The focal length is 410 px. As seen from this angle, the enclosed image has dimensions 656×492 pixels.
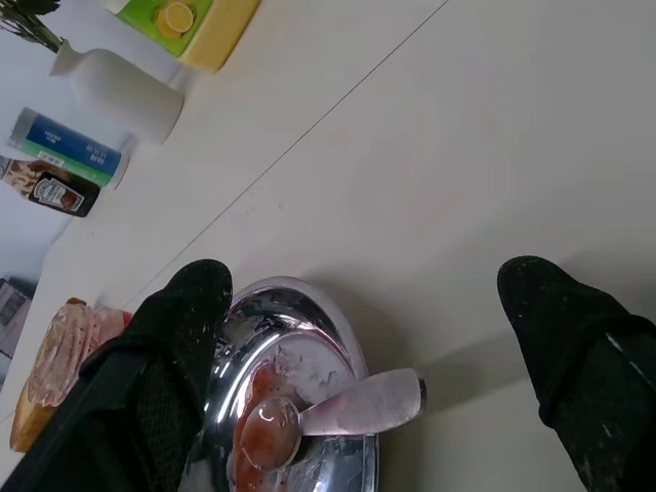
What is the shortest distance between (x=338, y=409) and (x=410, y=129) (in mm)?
134

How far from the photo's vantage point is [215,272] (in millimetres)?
93

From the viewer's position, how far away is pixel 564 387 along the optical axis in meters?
0.073

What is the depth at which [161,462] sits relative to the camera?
0.208 feet

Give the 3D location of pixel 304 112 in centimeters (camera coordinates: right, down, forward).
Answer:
(-1.2, -9.3, 28.0)

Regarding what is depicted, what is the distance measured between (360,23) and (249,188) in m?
0.137

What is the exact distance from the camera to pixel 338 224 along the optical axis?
0.678ft

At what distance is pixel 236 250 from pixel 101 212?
1.539 ft

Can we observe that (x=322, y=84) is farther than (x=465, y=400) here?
Yes

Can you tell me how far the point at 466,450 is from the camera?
0.388 feet

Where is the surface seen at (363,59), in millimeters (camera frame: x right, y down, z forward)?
(26, -117, 252)

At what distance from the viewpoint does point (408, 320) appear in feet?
0.501

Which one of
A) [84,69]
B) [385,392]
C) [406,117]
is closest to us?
[385,392]

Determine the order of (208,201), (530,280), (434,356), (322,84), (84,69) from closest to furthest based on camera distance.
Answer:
(530,280) → (434,356) → (322,84) → (208,201) → (84,69)

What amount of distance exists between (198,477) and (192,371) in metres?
0.165

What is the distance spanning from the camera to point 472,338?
0.131 metres

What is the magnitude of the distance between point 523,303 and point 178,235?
329 millimetres

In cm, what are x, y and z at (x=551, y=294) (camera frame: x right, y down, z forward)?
(4.4, 0.9, 7.6)

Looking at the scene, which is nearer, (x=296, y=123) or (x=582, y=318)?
(x=582, y=318)

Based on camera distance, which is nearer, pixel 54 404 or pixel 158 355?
pixel 158 355

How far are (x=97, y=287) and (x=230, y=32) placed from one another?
0.346 m

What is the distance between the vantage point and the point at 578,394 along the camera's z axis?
0.227 ft

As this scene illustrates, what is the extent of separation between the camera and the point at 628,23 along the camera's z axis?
0.455 feet
